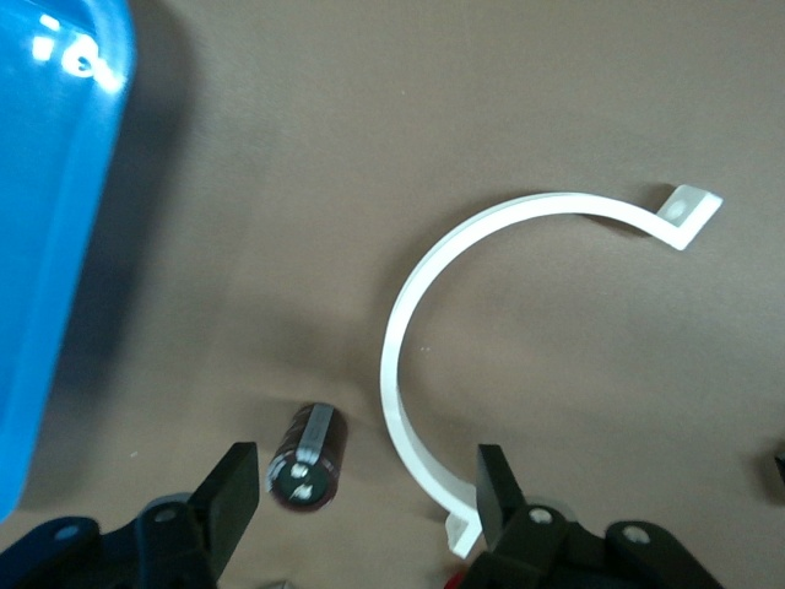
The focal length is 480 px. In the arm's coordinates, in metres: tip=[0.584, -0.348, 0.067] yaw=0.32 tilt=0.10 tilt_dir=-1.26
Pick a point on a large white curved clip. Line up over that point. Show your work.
Large white curved clip: at (390, 369)
Where the gripper would land: (375, 399)
Error right in the picture ≈ 0.009 m
Error up in the picture ≈ 0.023 m
Picture right, in the arm's axes = (cos(yaw), sin(yaw)) = (cos(0.32), sin(0.32)) = (0.949, 0.315)
Picture up, in the arm's axes = (-sin(yaw), cos(yaw)) = (-0.315, 0.949)
Move = error right * picture right + error up * picture up = 0.009 * (0.949, 0.315) + 0.023 * (-0.315, 0.949) = (0.001, 0.025) m
Goal = tip + move = (0.584, -0.348) + (0.001, 0.025) = (0.585, -0.323) m
Length of the move = sqrt(0.001^2 + 0.025^2) = 0.025 m
Lined up before moving (within 0.02 m)? 0.025 >= 0.02, so no
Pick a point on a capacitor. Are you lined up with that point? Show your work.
Capacitor: at (308, 458)
Where the gripper would land: (375, 399)
Error right in the picture ≈ -0.026 m
Error up in the picture ≈ -0.007 m
Picture right, in the arm's axes = (cos(yaw), sin(yaw)) = (cos(0.32), sin(0.32)) = (0.949, 0.315)
Picture up, in the arm's axes = (-sin(yaw), cos(yaw)) = (-0.315, 0.949)
Move = error right * picture right + error up * picture up = -0.026 * (0.949, 0.315) + (-0.007) * (-0.315, 0.949) = (-0.022, -0.015) m
Goal = tip + move = (0.584, -0.348) + (-0.022, -0.015) = (0.562, -0.363) m
Length of the move = sqrt((-0.022)^2 + (-0.015)^2) = 0.027 m
Lined up (within 0.02 m)? 0.027 >= 0.02, so no
